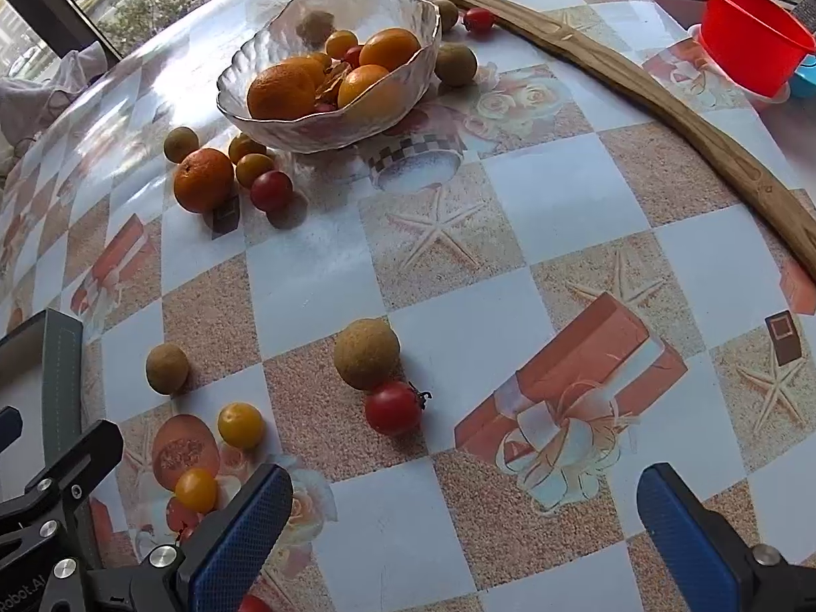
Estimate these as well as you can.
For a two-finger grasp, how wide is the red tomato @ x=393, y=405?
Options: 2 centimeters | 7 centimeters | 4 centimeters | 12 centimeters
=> 2 centimeters
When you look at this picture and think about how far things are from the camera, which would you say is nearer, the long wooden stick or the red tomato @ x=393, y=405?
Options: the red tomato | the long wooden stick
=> the red tomato
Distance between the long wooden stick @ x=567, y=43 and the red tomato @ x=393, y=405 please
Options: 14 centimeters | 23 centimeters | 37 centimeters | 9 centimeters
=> 23 centimeters
